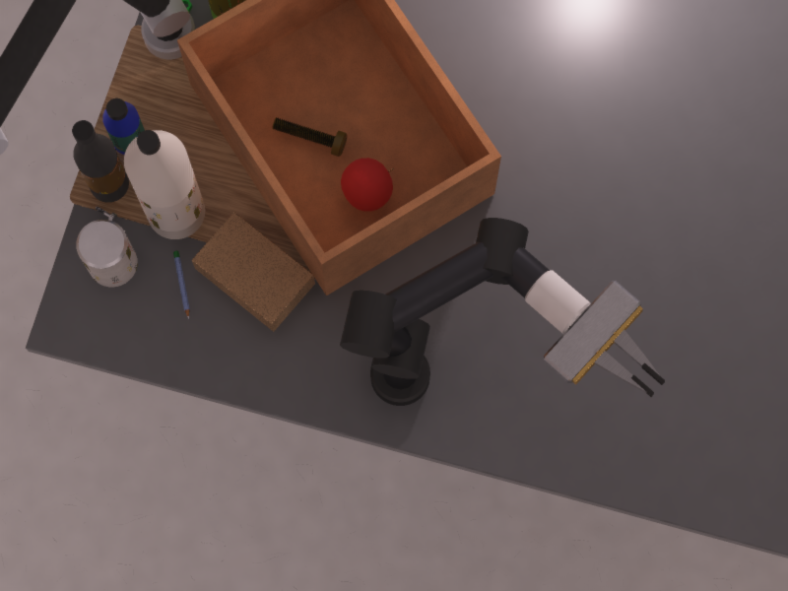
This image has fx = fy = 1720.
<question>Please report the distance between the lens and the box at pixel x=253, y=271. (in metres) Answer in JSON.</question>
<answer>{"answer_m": 2.53}</answer>
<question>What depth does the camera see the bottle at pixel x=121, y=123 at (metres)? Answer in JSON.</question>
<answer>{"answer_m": 2.53}</answer>
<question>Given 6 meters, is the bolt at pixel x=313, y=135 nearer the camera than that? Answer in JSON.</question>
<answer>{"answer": true}</answer>
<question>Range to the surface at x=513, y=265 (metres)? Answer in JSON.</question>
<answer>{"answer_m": 2.30}</answer>
